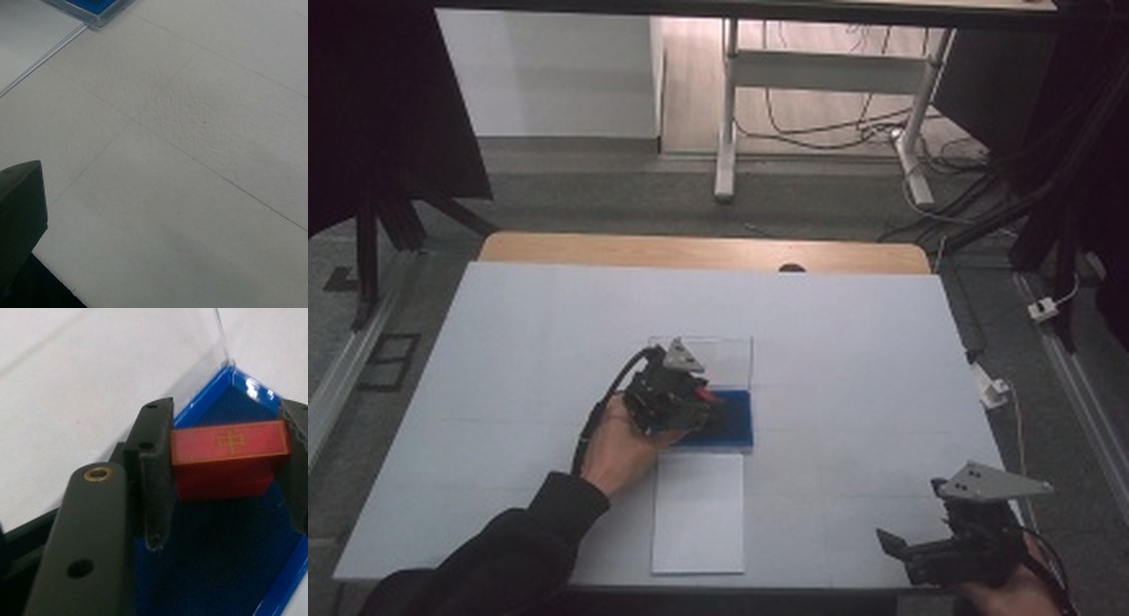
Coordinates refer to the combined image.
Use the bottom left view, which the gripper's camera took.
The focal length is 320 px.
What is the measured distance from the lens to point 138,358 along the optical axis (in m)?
0.18

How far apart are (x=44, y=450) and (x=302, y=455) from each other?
122 millimetres

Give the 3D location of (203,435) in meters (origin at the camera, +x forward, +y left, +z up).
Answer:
(0.098, -0.016, 0.008)

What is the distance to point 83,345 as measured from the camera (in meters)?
0.19

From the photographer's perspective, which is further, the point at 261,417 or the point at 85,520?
the point at 261,417

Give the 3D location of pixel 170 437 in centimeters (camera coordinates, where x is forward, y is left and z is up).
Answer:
(9.9, -0.6, 0.8)

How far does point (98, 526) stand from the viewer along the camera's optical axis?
0.210ft

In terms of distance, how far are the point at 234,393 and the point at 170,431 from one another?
66 millimetres

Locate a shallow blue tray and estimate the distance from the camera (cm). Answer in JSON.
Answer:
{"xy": [237, 573], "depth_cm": 11.9}

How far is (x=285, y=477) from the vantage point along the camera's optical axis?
0.10m

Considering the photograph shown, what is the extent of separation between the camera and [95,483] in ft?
0.25

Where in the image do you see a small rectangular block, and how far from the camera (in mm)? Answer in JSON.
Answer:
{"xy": [230, 456], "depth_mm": 95}

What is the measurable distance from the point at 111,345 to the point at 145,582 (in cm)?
13.0

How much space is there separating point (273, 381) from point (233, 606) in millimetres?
118

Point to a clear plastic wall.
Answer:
(111,345)

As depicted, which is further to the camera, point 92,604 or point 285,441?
point 285,441

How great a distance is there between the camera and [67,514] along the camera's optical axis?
0.222 feet

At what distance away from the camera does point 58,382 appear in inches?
7.06

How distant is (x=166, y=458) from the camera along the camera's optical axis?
0.09m

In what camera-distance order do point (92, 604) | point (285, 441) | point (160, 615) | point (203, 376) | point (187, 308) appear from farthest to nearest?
point (187, 308), point (203, 376), point (160, 615), point (285, 441), point (92, 604)
